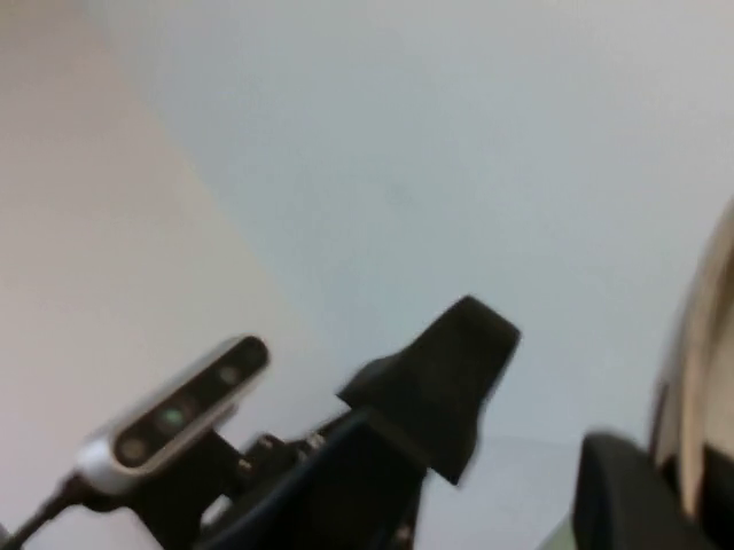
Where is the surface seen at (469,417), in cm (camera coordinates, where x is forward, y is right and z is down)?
(23.8, 3.6, 4.4)

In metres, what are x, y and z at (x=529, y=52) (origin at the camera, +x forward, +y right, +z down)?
(0.658, 0.154, -0.224)

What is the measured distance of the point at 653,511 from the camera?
88 millimetres

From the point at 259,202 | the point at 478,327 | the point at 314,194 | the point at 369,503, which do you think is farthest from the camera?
the point at 259,202

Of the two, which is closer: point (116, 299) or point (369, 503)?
point (369, 503)

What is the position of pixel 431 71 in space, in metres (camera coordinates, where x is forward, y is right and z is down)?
(0.776, 0.074, -0.243)

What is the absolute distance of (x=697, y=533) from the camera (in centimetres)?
8.5

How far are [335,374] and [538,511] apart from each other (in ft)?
1.961

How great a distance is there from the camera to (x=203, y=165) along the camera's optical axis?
1472mm

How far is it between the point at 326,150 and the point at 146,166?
465 mm

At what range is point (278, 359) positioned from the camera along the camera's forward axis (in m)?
1.404

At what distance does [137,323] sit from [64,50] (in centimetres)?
52.4

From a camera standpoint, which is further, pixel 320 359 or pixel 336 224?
pixel 320 359

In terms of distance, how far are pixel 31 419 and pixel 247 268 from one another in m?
0.472

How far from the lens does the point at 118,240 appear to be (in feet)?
4.295

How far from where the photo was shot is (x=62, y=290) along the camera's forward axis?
4.140 ft

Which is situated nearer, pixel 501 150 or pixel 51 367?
pixel 501 150

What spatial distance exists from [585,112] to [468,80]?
0.144 metres

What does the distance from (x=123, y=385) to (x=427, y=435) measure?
3.772ft

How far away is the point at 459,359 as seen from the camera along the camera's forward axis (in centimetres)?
23.5

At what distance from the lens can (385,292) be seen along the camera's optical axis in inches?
46.31

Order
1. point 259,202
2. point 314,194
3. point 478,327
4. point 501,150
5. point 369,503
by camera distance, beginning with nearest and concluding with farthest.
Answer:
point 369,503
point 478,327
point 501,150
point 314,194
point 259,202

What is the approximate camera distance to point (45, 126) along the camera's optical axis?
1.278 m
